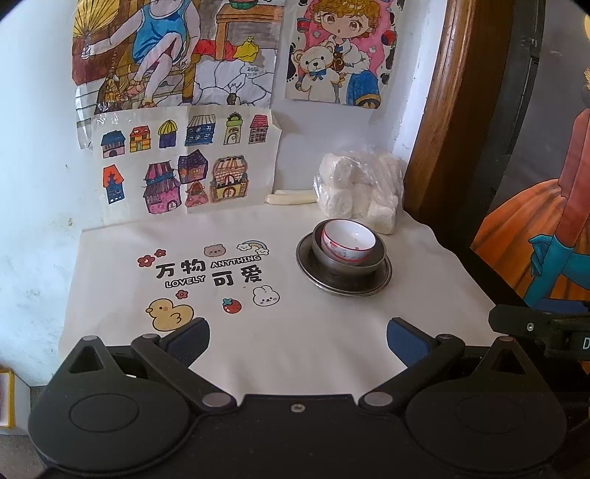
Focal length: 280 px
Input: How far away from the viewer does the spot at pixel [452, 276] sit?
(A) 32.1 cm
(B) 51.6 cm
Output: (B) 51.6 cm
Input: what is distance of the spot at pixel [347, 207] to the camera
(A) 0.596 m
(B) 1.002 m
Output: (A) 0.596 m
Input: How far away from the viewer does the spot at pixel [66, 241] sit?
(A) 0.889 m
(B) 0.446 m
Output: (B) 0.446 m
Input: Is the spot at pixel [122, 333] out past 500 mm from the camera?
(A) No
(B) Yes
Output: (A) No
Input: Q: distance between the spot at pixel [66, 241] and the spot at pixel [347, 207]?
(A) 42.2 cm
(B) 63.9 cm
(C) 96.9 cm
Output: (B) 63.9 cm
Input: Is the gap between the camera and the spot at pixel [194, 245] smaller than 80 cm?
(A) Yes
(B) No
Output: (A) Yes
